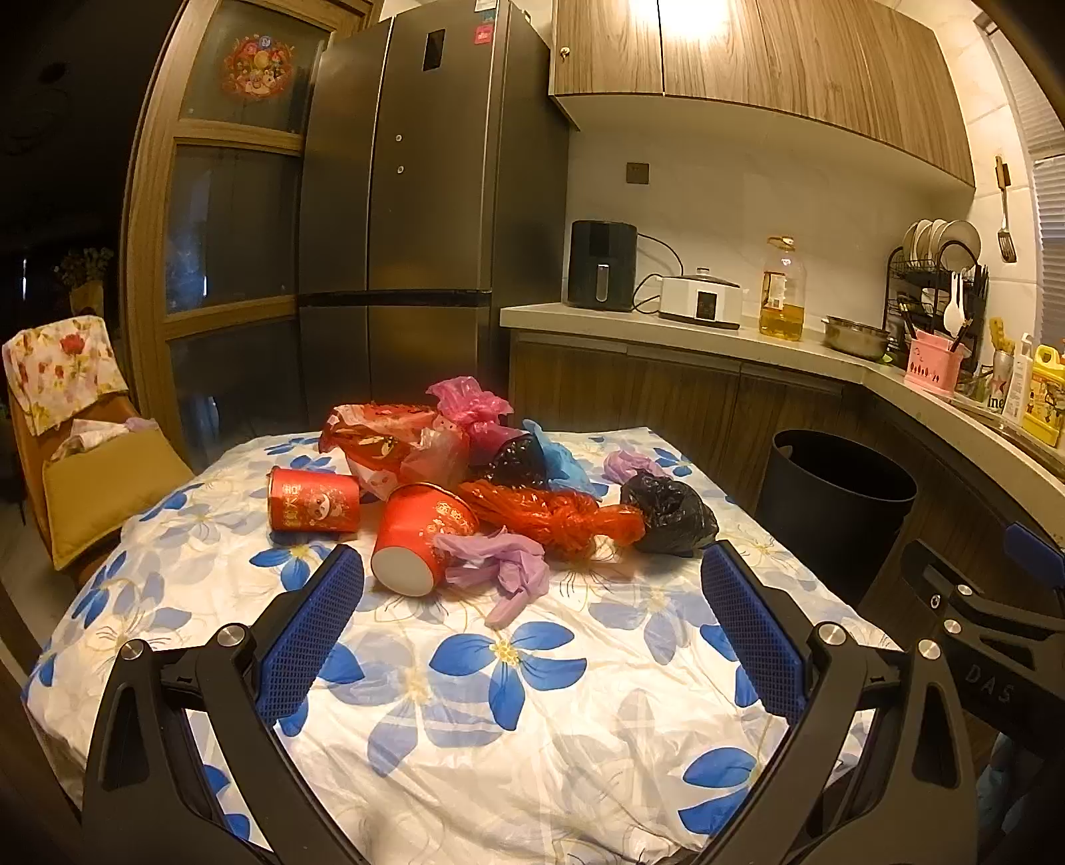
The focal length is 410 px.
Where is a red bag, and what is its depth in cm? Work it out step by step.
Pixel: (564, 521)
Endpoints: (458, 494), (635, 541)
Span in pixels = sqrt((635 - 458)^2 + (541 - 494)^2) = 183 px
Physical span ≈ 15.4 cm
Depth = focal length * physical span / span in pixels = 410 * 15.4 / 183 = 34.5 cm
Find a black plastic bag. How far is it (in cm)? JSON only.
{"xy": [678, 521], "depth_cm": 32.3}
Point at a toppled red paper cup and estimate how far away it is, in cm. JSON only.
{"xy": [405, 563], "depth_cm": 27.8}
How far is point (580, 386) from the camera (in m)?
1.080
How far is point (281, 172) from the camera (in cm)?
101.2
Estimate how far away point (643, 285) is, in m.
1.355
